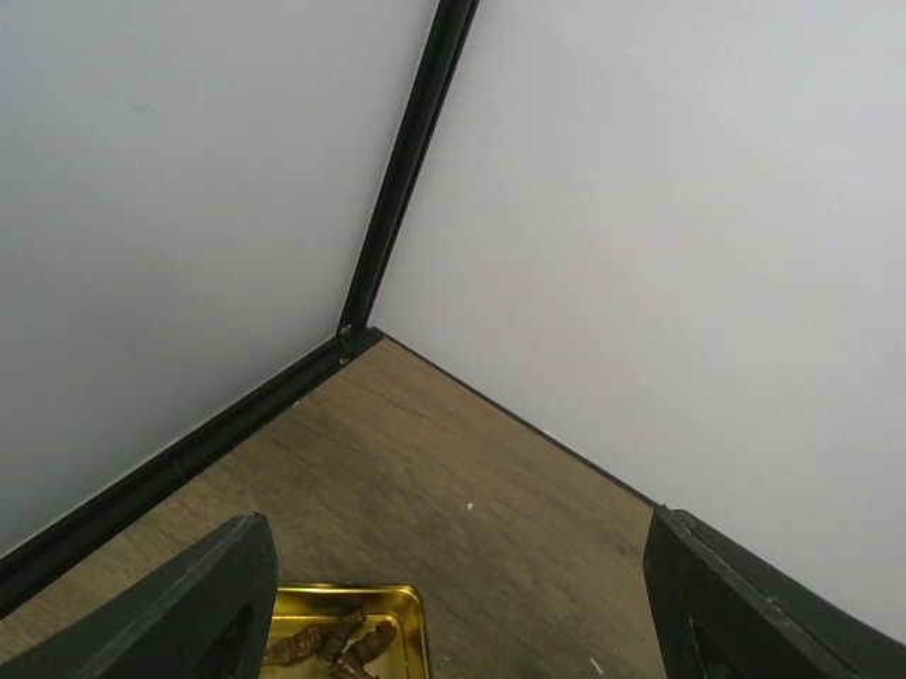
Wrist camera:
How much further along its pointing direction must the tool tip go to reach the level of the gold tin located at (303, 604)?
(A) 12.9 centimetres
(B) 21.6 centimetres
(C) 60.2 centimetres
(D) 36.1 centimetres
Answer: (B)
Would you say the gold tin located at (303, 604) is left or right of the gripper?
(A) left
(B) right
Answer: (A)
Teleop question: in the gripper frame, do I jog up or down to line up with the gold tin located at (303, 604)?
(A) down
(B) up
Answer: (A)
